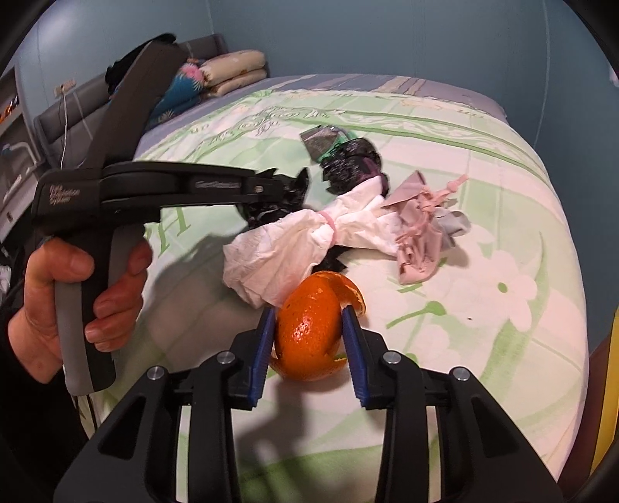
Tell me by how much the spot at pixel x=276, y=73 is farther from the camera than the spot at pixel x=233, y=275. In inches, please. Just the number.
56.5
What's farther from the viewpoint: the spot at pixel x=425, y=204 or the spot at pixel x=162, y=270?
spot at pixel x=162, y=270
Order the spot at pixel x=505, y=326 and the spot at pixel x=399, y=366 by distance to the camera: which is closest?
spot at pixel x=399, y=366
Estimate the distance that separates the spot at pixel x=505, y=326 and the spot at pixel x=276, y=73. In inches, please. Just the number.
85.4
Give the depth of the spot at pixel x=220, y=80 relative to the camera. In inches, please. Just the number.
48.7
